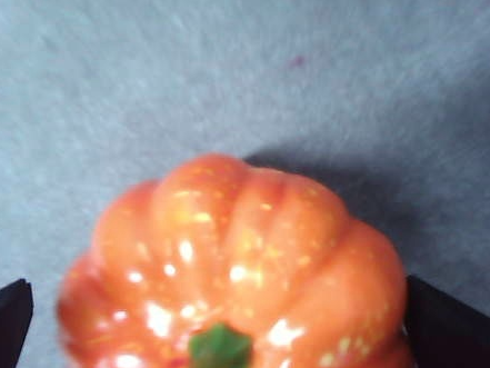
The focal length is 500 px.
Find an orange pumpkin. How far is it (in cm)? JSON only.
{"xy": [232, 308], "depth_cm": 9.6}
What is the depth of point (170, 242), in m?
0.10
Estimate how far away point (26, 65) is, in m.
0.16
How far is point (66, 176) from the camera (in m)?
0.16
